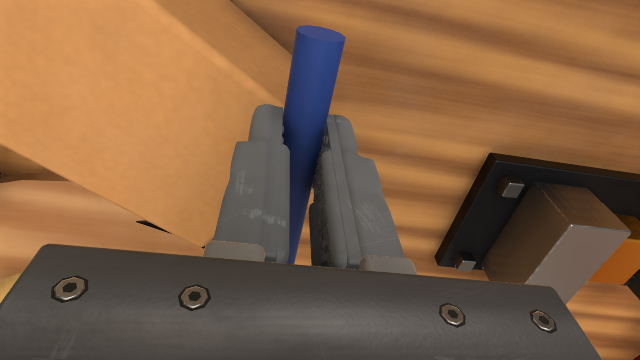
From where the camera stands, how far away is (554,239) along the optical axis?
31.7 centimetres

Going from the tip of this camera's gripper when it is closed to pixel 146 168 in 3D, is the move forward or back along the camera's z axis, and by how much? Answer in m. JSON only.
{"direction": "forward", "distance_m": 0.065}

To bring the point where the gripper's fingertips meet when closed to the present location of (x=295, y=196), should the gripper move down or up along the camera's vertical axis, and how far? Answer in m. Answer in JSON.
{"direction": "down", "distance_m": 0.022}

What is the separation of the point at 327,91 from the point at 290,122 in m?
0.017

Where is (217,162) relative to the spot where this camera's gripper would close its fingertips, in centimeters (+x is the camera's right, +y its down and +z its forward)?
(-5.0, 0.6, 6.6)

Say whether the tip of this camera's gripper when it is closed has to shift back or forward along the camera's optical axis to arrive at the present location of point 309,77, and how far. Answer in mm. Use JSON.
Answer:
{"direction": "back", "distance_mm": 31}

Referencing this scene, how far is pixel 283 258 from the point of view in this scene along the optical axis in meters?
0.085

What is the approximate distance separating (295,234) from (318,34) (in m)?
0.082

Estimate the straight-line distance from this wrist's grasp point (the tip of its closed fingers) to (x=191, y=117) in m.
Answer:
0.078

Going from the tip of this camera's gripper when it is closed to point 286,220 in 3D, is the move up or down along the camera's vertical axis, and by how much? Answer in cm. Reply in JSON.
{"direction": "down", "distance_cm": 2.6}

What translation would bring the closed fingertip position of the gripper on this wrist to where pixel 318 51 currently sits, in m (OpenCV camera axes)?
(0.008, -0.024, -0.036)

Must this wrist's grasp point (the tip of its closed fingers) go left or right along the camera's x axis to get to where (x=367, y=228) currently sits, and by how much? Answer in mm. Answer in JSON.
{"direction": "right", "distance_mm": 20}

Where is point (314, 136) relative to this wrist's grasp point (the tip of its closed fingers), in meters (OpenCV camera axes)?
(0.007, 0.000, -0.018)

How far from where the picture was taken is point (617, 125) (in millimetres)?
338

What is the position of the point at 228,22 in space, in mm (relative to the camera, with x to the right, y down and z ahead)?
(-54, -93, 224)

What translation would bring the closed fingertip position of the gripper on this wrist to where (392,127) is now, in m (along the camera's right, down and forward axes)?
(0.071, -0.029, 0.173)

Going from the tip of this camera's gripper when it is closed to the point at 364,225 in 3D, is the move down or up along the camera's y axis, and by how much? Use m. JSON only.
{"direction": "down", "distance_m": 0.027}

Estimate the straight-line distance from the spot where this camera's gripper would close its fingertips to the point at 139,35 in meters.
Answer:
0.093

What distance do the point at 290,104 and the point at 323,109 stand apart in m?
0.011

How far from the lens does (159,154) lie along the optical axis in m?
0.213
